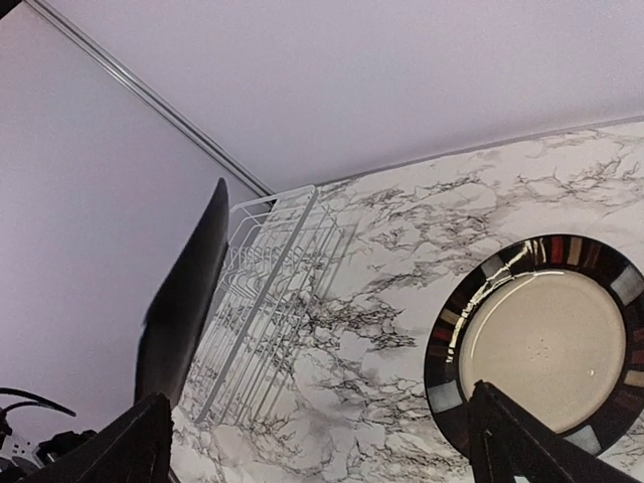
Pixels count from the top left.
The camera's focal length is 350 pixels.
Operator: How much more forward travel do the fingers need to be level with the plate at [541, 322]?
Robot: Roughly 14.1 cm.
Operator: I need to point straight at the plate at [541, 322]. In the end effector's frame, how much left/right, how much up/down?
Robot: Move the gripper 20.8 cm to the right and 9.6 cm down.
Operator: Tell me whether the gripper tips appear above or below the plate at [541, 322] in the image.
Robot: In the image, the gripper tips are below the plate at [541, 322].
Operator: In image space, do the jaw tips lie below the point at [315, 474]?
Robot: No.
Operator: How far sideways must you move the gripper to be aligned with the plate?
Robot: From here, 20.8 cm to the right.
